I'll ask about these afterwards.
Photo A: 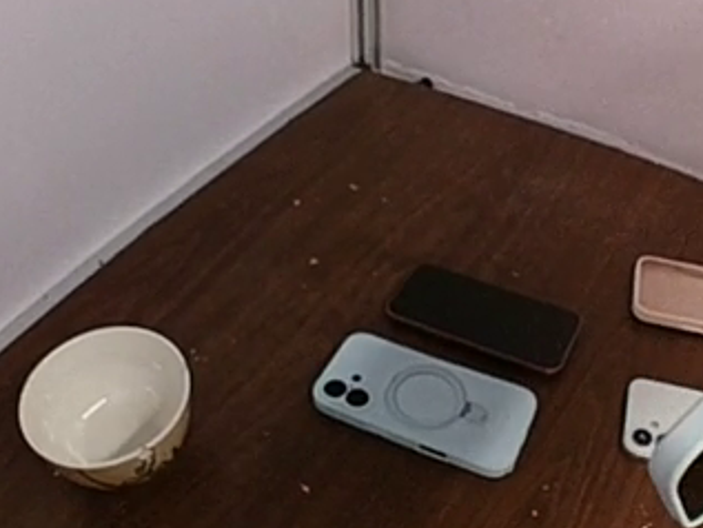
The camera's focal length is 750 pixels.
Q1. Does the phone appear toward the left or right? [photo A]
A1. right

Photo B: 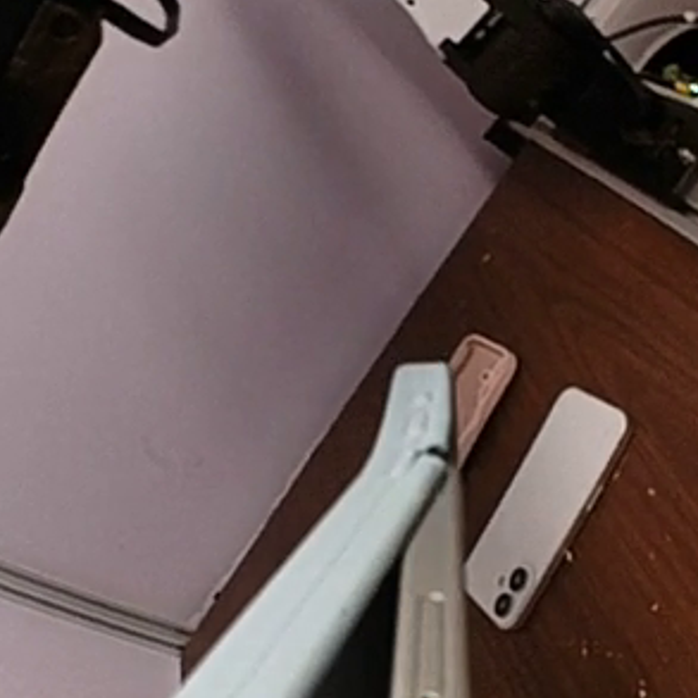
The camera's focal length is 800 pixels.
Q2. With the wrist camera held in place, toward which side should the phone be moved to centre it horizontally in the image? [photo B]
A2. left

